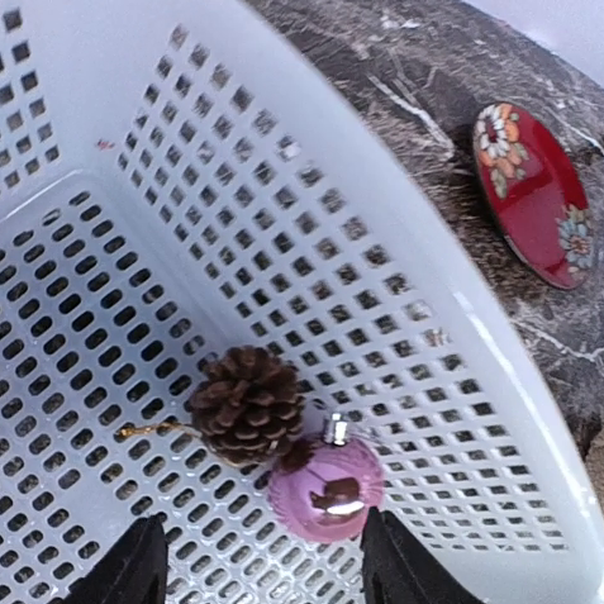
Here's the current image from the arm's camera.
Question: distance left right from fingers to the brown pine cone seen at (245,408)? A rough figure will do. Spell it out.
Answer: left: seven millimetres

